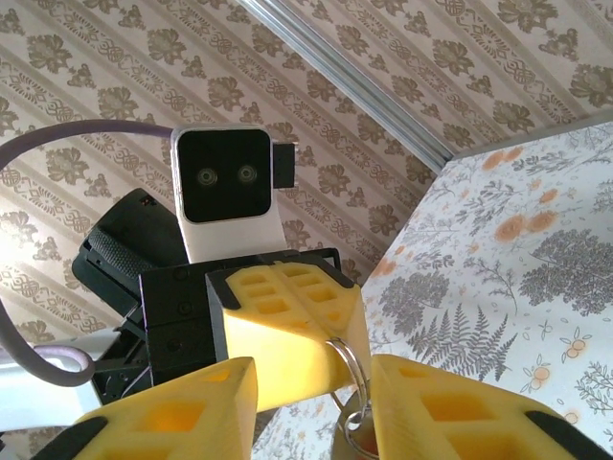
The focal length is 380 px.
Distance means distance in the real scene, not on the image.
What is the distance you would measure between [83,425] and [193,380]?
20 millimetres

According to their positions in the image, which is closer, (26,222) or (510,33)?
(510,33)

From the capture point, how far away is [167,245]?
9.10 inches

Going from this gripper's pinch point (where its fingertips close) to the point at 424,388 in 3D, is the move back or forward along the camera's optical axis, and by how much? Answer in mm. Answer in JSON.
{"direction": "back", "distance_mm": 22}

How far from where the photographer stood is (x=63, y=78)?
0.656 metres

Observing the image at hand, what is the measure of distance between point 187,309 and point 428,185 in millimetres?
742

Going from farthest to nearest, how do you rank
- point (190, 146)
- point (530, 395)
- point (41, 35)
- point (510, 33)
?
point (41, 35) → point (510, 33) → point (530, 395) → point (190, 146)

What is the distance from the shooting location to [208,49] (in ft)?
2.328

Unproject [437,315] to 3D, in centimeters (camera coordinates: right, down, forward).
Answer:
(16.2, 10.9, 47.1)

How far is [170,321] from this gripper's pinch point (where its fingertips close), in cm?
9.1

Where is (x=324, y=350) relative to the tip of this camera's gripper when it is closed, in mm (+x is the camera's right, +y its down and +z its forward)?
(3, -2, 10)

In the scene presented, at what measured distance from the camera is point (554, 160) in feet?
1.539

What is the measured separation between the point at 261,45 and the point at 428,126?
1.221ft

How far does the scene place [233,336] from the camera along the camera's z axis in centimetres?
11.7

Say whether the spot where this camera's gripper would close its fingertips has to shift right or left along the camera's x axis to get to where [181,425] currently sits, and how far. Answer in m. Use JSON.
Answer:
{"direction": "left", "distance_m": 0.026}

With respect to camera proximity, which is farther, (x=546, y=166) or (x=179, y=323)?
(x=546, y=166)

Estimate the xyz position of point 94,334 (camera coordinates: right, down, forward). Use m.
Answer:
(-0.174, 0.085, 0.301)

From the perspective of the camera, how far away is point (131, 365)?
24.9 centimetres

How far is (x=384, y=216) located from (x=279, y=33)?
42.6cm

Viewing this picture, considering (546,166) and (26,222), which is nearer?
(546,166)

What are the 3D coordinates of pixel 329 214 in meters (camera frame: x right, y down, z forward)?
(0.043, -0.032, 0.775)

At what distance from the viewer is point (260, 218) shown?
181 mm

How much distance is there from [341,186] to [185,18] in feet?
1.435

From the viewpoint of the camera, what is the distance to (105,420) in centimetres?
6.3

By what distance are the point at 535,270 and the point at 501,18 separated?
0.312m

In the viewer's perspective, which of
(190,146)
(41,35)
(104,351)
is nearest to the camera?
(190,146)

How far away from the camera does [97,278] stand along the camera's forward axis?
239 mm
